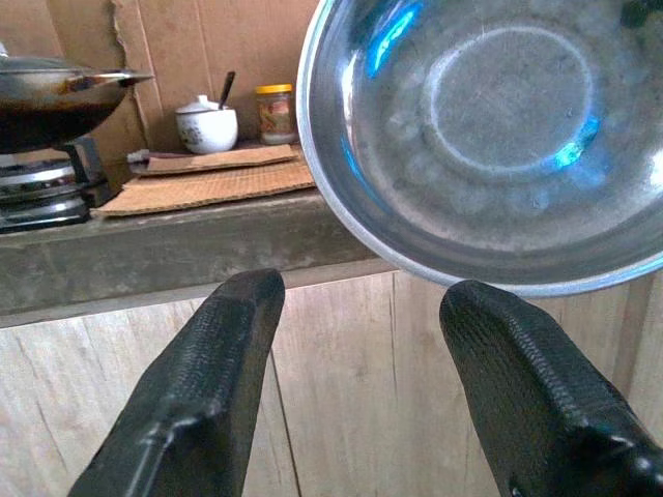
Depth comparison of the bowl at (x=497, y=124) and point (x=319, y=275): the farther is point (x=319, y=275).
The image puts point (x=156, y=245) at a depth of 0.436m.
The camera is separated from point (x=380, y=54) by 0.189m.
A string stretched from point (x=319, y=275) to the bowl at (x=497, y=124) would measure 0.324m.
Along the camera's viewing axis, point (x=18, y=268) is 0.424m out.
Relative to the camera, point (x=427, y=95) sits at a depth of 0.194m.
